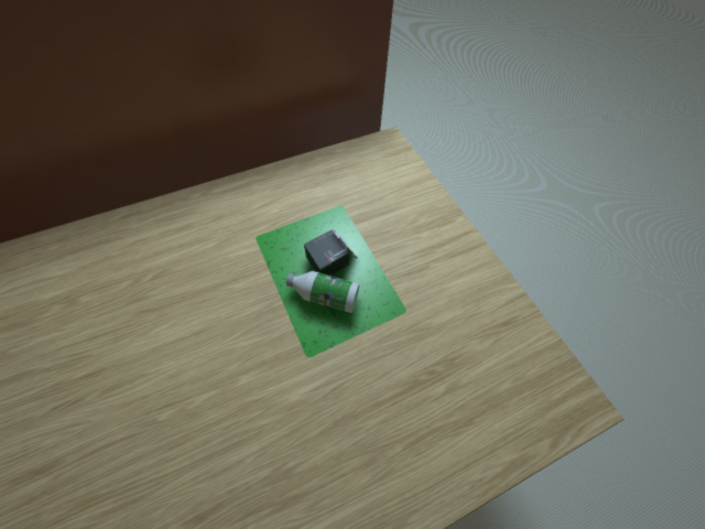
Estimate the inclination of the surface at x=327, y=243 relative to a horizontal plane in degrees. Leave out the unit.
0
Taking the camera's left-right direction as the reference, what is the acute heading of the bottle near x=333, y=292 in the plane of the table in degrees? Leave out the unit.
16
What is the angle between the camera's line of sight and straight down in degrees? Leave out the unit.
31
